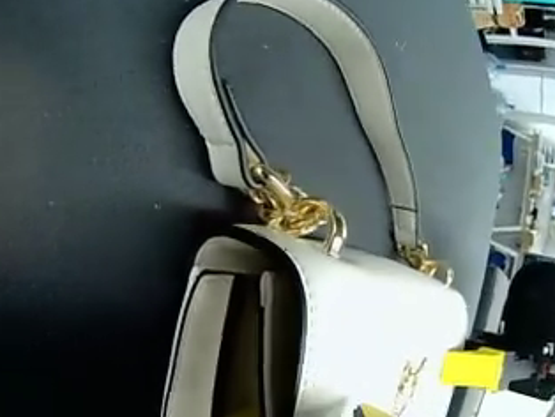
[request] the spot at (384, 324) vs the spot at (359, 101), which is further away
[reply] the spot at (359, 101)
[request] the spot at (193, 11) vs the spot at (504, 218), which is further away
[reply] the spot at (504, 218)
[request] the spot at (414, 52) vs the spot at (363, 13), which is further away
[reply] the spot at (414, 52)
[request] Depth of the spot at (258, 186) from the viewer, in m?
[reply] 0.118 m
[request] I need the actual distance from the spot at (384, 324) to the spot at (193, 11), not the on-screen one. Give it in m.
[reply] 0.125 m
